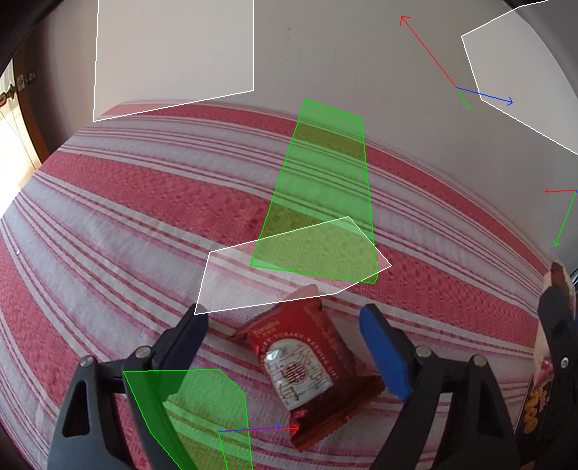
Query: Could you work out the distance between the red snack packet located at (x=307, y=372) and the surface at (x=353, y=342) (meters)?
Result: 0.05 metres
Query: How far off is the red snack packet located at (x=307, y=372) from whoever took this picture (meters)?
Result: 0.09 metres
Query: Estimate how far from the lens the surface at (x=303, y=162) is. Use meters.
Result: 0.23 metres
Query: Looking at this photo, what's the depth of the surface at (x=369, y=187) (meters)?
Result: 0.22 metres
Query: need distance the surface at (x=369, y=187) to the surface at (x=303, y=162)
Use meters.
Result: 0.08 metres
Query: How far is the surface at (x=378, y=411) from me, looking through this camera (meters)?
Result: 0.10 metres
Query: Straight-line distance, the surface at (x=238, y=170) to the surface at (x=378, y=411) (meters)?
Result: 0.23 metres
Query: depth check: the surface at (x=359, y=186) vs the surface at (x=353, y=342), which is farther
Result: The surface at (x=359, y=186)
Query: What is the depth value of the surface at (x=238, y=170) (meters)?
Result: 0.21 metres
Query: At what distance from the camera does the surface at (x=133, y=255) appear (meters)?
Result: 0.14 metres
